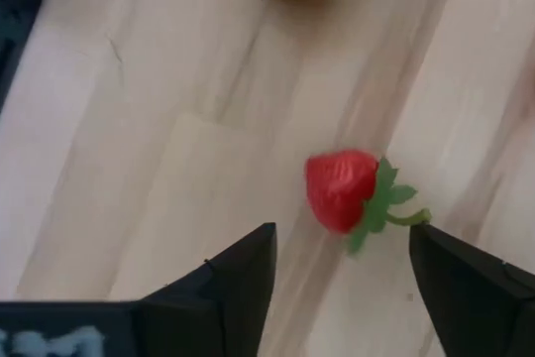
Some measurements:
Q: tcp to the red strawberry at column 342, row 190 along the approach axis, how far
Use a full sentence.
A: The fingertips would draw even with the red strawberry at column 342, row 190 after a forward move of 0.6 cm.
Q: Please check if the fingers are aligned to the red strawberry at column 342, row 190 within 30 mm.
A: Yes
